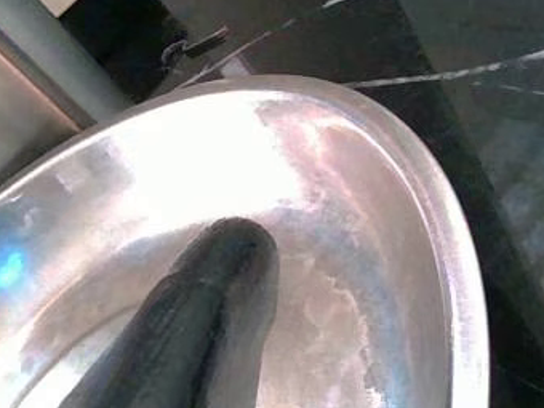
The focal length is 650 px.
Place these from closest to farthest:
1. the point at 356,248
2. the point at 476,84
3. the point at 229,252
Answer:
1. the point at 229,252
2. the point at 356,248
3. the point at 476,84

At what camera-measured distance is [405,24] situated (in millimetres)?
214

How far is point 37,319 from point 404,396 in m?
0.132

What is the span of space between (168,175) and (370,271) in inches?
3.17

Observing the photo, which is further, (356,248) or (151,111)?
(151,111)

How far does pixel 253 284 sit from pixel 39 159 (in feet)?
0.484

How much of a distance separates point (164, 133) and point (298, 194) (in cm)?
5.0

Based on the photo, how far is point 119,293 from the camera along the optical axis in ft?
0.632

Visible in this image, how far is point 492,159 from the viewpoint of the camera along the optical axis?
0.493 ft

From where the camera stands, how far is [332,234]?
0.497ft

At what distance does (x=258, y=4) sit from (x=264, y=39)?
0.037 metres

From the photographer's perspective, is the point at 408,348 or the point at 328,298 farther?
the point at 328,298

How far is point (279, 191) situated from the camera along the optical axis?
16.9 cm

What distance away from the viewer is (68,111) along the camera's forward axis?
9.52 inches

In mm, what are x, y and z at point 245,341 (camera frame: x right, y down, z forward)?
(-3, 18, 83)

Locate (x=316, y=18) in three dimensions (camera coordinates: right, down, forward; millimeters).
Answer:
(18, -74, 254)

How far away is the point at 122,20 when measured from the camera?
36.3 cm

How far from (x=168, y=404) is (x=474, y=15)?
0.171 metres

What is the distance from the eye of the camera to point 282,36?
0.853 ft

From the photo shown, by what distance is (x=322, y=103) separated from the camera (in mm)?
141

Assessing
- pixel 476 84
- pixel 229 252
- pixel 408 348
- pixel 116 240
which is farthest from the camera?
pixel 116 240

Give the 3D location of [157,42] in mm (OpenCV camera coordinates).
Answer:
(-57, -82, 330)

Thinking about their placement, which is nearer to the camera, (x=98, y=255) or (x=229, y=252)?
(x=229, y=252)
